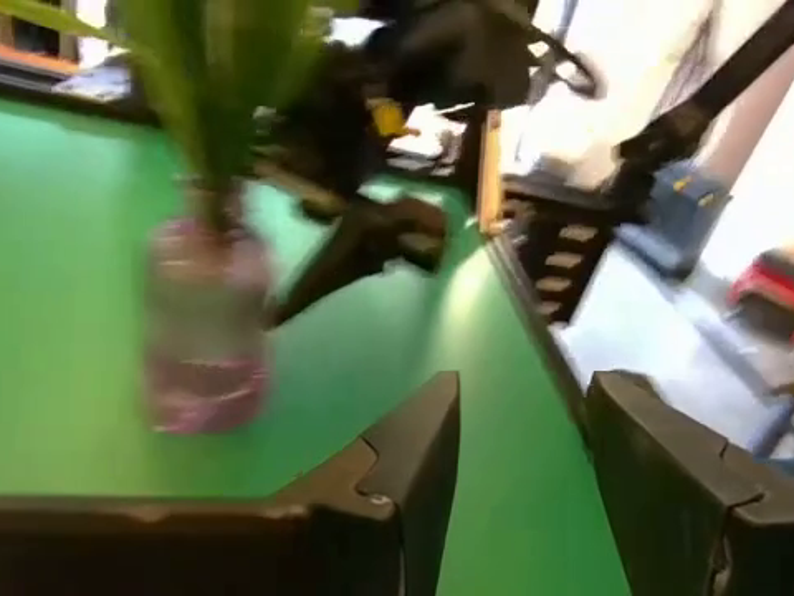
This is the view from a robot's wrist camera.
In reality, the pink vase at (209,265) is 4.9 cm wide.
